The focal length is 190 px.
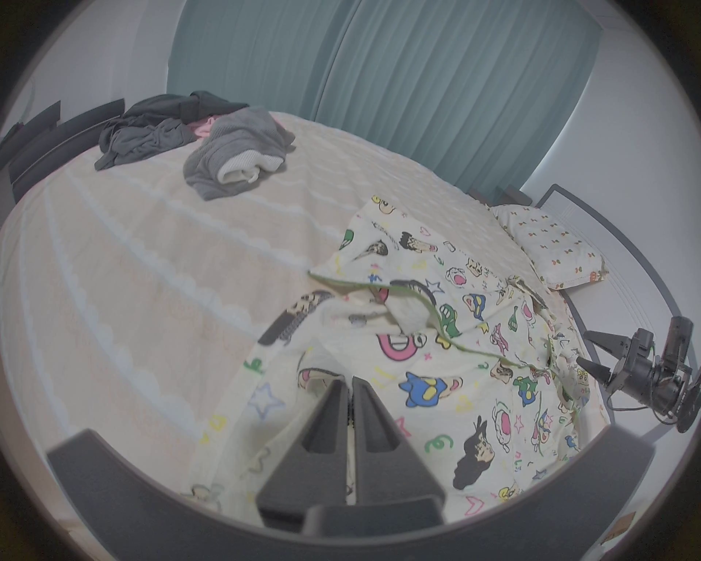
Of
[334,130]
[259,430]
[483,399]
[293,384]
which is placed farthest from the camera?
[334,130]

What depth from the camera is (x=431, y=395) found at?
13.3 cm

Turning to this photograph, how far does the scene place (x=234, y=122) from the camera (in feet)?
0.67

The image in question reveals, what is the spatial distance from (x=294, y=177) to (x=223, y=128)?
144mm

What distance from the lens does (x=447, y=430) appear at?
4.59 inches

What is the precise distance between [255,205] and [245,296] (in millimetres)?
146

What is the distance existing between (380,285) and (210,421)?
0.501ft

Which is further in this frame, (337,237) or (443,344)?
(337,237)

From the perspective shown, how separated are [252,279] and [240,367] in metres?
0.08

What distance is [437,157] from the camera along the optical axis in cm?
117.0

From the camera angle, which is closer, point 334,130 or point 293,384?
point 293,384

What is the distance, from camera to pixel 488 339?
0.19m

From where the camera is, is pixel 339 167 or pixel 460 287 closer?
pixel 460 287

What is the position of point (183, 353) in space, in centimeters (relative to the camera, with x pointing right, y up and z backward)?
(-11.2, -4.9, -9.8)

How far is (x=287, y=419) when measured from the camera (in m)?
0.10

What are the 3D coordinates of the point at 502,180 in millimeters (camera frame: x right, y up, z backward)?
(1243, 816, -1157)

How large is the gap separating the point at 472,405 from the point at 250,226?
0.965 feet

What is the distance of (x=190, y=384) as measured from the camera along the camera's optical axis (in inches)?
3.46

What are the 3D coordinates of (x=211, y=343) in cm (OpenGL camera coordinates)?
(-9.5, -4.4, -11.0)

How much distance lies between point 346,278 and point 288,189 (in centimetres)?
19.7

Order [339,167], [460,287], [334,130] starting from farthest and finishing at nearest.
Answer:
[334,130], [339,167], [460,287]

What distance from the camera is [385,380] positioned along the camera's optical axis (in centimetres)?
13.4

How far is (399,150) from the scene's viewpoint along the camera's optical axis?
119.3 cm
